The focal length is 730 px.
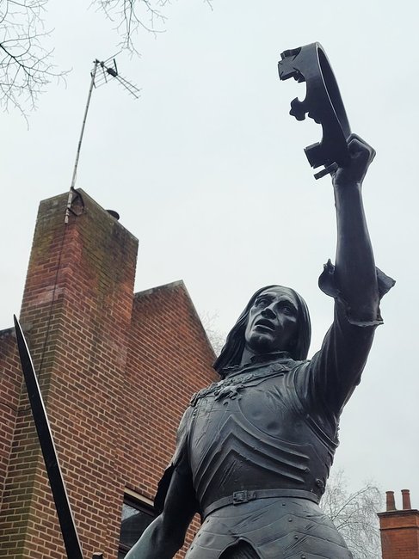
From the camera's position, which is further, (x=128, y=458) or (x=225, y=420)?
(x=128, y=458)

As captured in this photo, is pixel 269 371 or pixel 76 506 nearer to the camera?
pixel 269 371

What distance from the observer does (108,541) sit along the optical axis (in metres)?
8.16

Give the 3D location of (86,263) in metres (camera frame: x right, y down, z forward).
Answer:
(-1.49, -0.19, 8.87)

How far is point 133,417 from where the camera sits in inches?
373

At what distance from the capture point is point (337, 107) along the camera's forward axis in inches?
103

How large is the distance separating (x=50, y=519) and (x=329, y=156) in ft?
19.7

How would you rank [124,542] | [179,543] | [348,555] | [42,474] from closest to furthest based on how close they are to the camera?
[348,555], [179,543], [42,474], [124,542]

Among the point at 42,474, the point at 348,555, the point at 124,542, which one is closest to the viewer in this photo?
the point at 348,555

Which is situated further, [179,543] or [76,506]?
[76,506]

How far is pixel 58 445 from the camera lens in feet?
25.0

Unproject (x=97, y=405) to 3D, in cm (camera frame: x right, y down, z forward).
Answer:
(-129, 145, 843)

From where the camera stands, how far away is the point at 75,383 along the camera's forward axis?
8.13m

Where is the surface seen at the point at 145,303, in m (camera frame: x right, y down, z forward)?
(-0.90, 0.33, 10.30)

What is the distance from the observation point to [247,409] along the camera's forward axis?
2.57m

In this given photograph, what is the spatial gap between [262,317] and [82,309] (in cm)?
598

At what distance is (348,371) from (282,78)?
0.99m

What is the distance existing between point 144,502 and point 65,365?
236 cm

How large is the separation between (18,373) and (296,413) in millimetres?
6128

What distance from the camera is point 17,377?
808cm

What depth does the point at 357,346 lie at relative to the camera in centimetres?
239

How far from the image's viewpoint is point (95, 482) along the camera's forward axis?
8.12 m

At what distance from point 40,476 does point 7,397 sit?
0.99m
